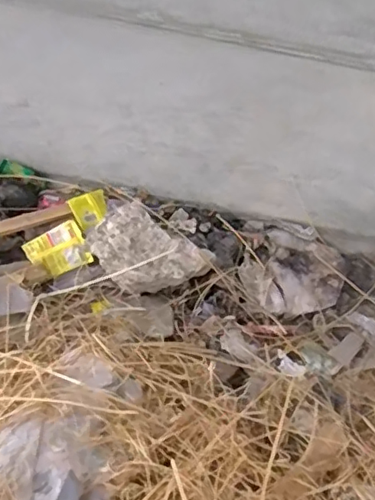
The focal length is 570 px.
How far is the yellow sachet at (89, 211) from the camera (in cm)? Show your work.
Endpoints: (72, 214), (106, 198)
Physical span ~ 8.4 cm
Span in the image = sqrt((106 - 72)**2 + (214 - 198)**2) = 38 px
Distance from the camera = focal length * physical span / span in the image = 570 * 8.4 / 38 = 126.0 cm
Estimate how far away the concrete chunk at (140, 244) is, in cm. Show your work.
Endpoints: (109, 210), (202, 275)
Physical span ~ 23.0 cm
Span in the image = sqrt((202 - 109)**2 + (275 - 210)**2) = 113 px
Distance from the camera = focal length * physical span / span in the image = 570 * 23.0 / 113 = 116.0 cm
